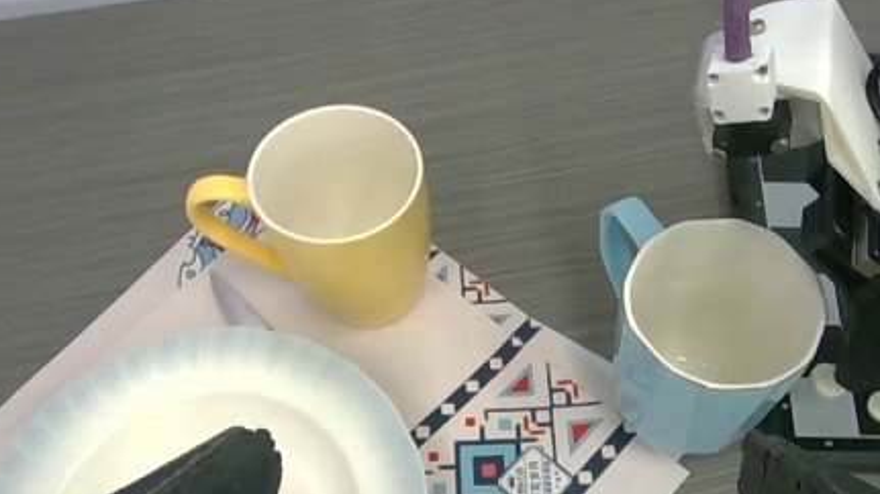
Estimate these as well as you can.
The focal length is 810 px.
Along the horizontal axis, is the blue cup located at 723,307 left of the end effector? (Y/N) N.
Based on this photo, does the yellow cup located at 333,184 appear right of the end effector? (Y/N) N.
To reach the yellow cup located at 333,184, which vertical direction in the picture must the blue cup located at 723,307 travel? up
